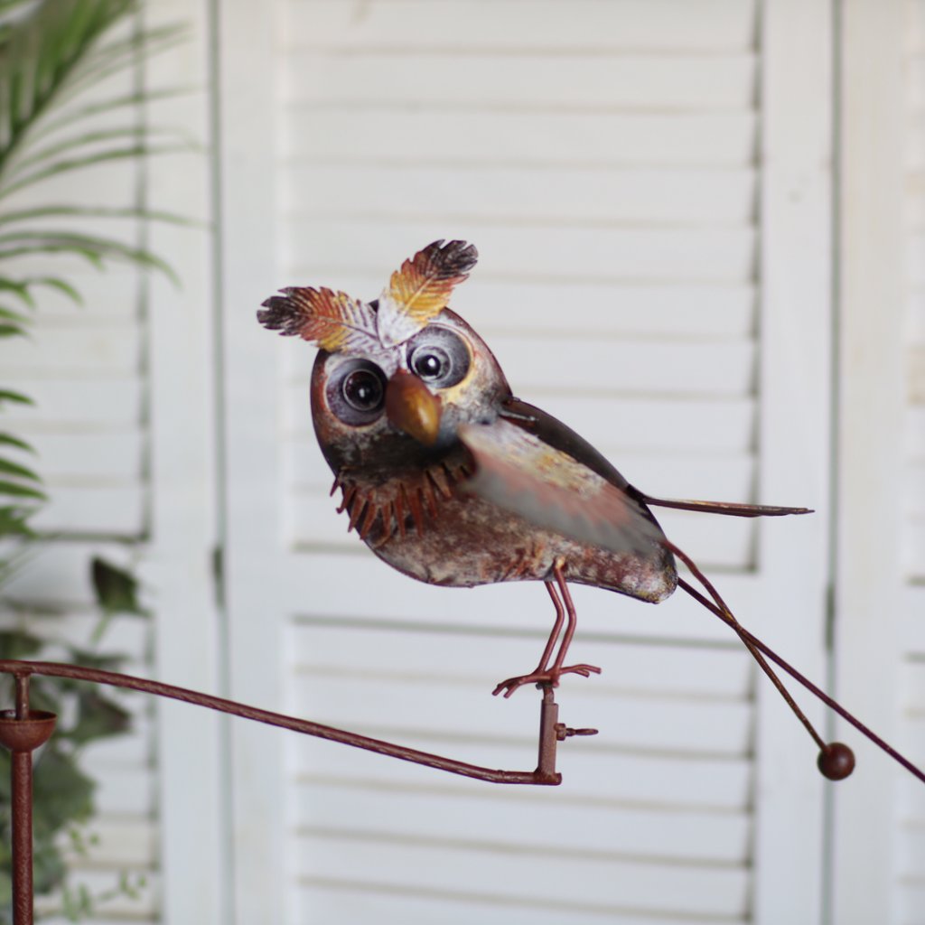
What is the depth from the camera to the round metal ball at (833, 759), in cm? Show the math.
Edge pixels: (836, 742), (836, 781)
Physical size across the view: about 2.4 cm
Size in pixels = 781 - 742 = 39 px
Focal length: about 4000 px
Depth = focal length * physical size / size in pixels = 4000 * 2.4 / 39 = 246.2 cm
